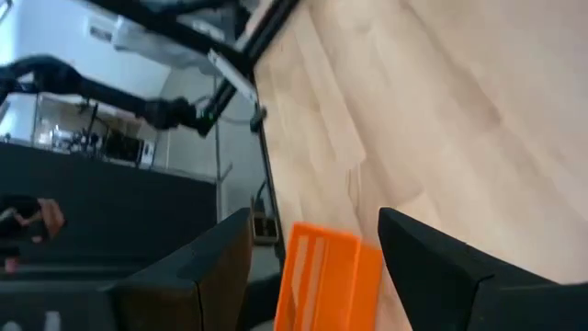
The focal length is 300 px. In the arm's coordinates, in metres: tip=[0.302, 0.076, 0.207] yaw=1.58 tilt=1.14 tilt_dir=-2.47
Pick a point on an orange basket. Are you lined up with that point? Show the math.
Orange basket: at (329, 291)
Where the gripper would land if lowered vertically: (531, 264)
Error right in the picture ~ -0.222 m
Error up in the picture ~ -0.010 m
Picture right, in the arm's axes = (cos(yaw), sin(yaw)) = (cos(1.58), sin(1.58)) = (-0.009, 1.000)
Picture up, in the arm's axes = (-sin(yaw), cos(yaw)) = (-1.000, -0.009)
Move = error right * picture right + error up * picture up = -0.222 * (-0.009, 1.000) + (-0.010) * (-1.000, -0.009) = (0.012, -0.222) m
Target = tip + move = (0.302, 0.076) + (0.012, -0.222) = (0.314, -0.146) m
Length of the move = sqrt(0.012**2 + (-0.222)**2) = 0.222 m
Lined up (within 0.02 m)? 0.222 >= 0.02, so no
